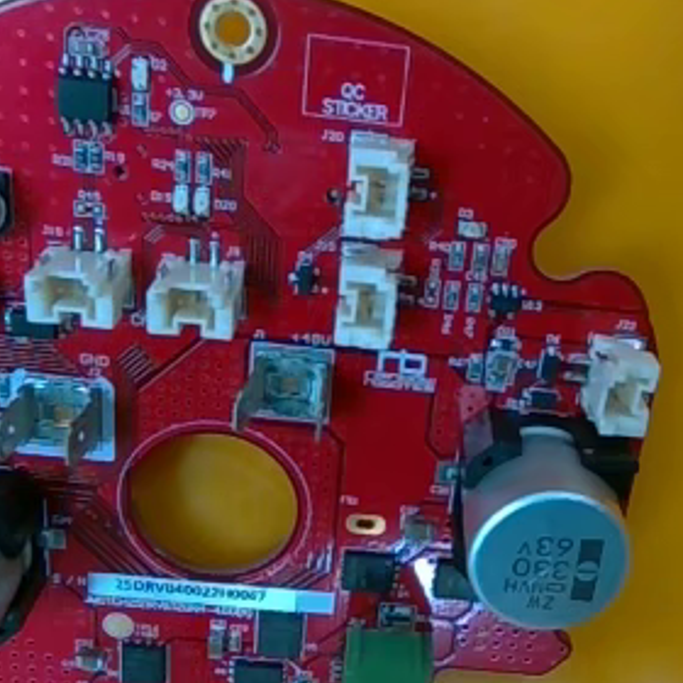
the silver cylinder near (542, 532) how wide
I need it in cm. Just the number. 1.7
